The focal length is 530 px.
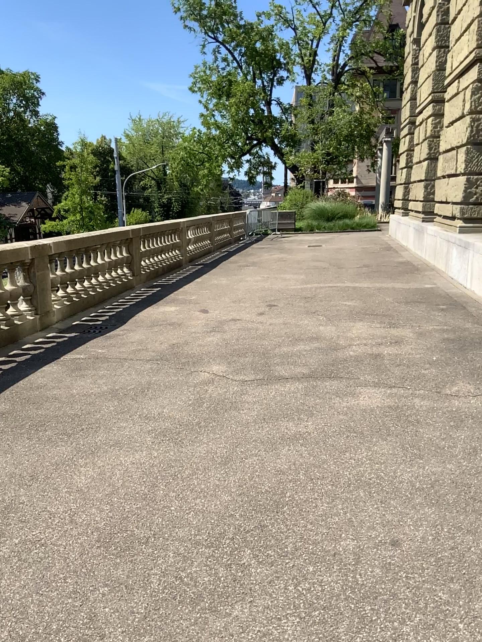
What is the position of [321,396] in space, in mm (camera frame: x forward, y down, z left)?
(4000, 617, -609)

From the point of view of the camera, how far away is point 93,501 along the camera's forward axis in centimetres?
270

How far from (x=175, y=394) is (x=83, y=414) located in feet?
2.32

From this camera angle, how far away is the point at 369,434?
11.0ft

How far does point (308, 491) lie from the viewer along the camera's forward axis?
272 centimetres

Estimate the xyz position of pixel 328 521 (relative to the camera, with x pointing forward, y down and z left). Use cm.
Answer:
(247, 96, -41)

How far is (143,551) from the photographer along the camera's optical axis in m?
2.30

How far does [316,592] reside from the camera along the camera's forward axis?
2.03 meters

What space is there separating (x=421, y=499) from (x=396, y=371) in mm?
1952

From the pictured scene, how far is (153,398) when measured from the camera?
13.3ft

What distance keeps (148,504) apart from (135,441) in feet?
2.40

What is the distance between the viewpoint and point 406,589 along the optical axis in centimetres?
204

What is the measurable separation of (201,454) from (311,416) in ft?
2.89

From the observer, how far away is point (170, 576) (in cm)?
214

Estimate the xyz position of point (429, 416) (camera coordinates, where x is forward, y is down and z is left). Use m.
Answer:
(3.63, 0.70, -1.29)

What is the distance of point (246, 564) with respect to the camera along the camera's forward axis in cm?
219

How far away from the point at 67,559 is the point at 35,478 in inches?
32.6
